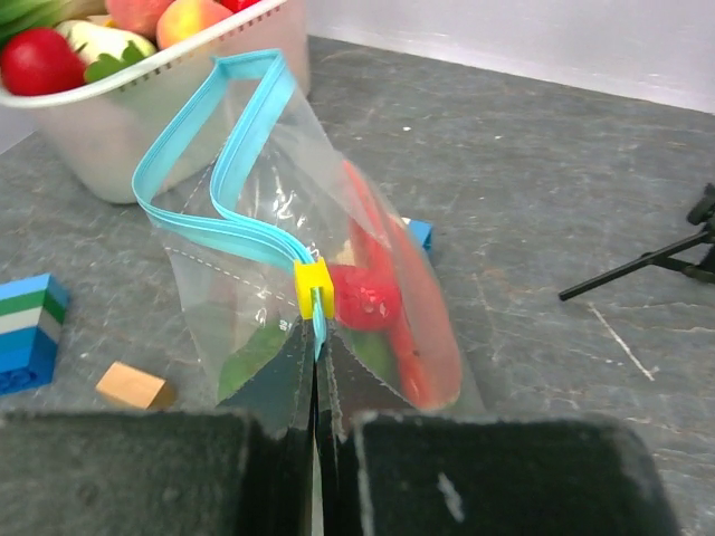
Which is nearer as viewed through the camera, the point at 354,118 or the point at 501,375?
the point at 501,375

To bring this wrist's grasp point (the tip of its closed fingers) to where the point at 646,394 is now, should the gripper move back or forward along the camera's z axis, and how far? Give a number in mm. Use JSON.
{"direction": "forward", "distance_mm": 187}

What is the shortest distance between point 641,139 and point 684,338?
0.235m

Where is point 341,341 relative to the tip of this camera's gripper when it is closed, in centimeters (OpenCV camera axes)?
(0.9, 0.1, -3.0)

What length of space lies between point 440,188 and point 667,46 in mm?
287

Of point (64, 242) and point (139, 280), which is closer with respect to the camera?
point (139, 280)

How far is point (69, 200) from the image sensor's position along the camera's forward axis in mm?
524

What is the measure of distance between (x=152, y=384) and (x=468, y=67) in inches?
20.60

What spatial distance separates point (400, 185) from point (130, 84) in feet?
0.865

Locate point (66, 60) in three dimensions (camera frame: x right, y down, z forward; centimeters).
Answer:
(-26.9, -19.2, 42.4)

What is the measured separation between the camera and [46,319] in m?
0.390

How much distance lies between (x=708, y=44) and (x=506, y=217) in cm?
28.1

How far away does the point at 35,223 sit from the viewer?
1.653 ft

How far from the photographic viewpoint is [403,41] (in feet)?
2.193

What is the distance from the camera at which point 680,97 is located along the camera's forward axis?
0.541 meters

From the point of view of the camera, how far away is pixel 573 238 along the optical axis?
0.427 metres

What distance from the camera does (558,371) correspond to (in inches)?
13.84

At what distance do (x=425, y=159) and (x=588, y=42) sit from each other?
239mm

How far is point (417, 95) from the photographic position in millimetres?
590

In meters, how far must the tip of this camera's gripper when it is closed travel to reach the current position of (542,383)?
0.251

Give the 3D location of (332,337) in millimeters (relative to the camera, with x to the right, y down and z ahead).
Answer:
(-6, 17, 121)

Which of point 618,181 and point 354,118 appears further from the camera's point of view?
point 354,118

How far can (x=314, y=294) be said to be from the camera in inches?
4.54

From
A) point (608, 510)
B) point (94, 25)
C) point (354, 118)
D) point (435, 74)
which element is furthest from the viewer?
point (435, 74)

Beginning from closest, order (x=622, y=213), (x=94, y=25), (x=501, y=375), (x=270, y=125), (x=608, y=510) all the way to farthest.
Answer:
(x=608, y=510), (x=270, y=125), (x=501, y=375), (x=622, y=213), (x=94, y=25)

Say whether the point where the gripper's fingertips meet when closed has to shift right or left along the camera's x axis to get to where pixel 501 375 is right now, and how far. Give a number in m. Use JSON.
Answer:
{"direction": "right", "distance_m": 0.115}

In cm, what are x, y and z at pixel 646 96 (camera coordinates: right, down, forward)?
(31.7, -18.9, 55.4)
